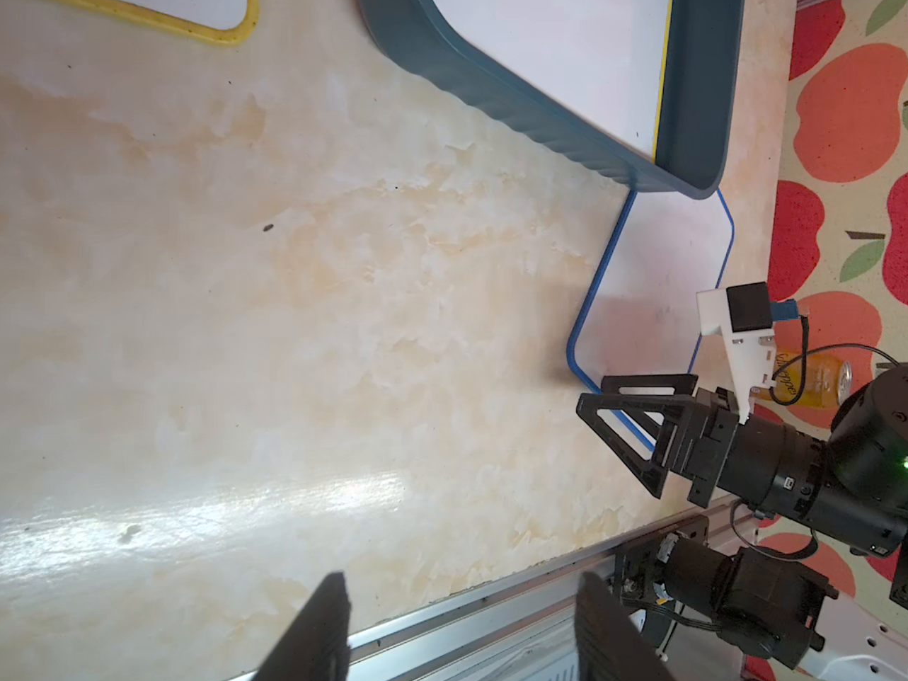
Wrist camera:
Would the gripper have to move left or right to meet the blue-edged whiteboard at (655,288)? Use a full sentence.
To grasp the blue-edged whiteboard at (655,288), the jaws have to slide right.
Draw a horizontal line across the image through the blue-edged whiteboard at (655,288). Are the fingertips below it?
Yes.
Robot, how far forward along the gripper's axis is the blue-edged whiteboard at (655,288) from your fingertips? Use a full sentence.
Looking down the gripper's axis, the fingertips are behind the blue-edged whiteboard at (655,288) by 38.7 centimetres.
